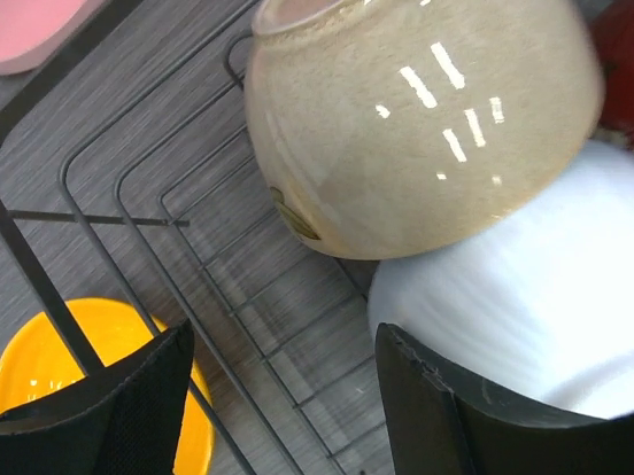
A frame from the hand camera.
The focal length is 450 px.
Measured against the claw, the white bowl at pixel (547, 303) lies right.
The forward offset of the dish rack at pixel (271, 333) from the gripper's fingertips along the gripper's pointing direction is 5.8 cm.
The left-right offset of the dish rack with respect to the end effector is 1.2 cm left.
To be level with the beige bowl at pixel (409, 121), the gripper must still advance 2.3 cm.
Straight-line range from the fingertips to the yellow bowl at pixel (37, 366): 17.1 cm.
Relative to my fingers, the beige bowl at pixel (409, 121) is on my right.
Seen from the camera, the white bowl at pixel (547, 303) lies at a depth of 12.1 cm.
